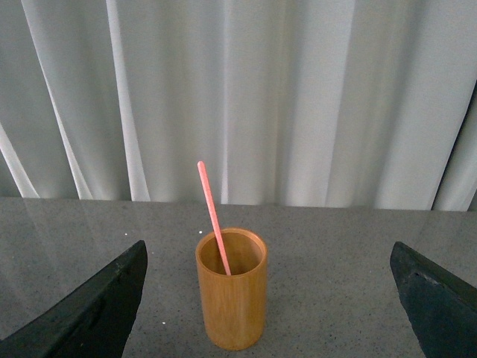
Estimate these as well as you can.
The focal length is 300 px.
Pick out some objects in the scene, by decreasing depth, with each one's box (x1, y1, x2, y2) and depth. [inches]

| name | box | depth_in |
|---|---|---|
| white curtain | [0, 0, 477, 210] | 20.7 |
| pink straw | [198, 161, 231, 276] | 14.0 |
| orange cup | [195, 227, 268, 351] | 12.8 |

